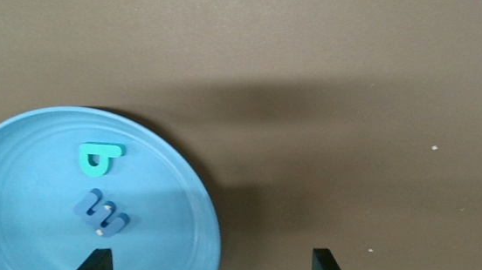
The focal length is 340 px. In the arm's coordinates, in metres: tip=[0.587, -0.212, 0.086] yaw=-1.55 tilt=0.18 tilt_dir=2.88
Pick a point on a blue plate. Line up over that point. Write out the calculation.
Blue plate: pixel (21, 238)
Going straight down, the gripper lands at: (227, 179)
Gap right in the image ~ -0.162 m
Gap up in the image ~ -0.046 m
Image right, in the arm's axes = (cos(yaw), sin(yaw)) = (cos(-1.55), sin(-1.55)) = (0.021, -1.000)
Image up, in the arm's axes = (-sin(yaw), cos(yaw)) = (1.000, 0.021)
Move = gap right * image right + gap up * image up = -0.162 * (0.021, -1.000) + (-0.046) * (1.000, 0.021) = (-0.049, 0.161) m
Target = tip + move = (0.587, -0.212) + (-0.049, 0.161) = (0.538, -0.051) m
Distance to move = sqrt((-0.049)**2 + 0.161**2) = 0.168 m
Already lined up (within 0.02 m)? 0.168 >= 0.02, so no
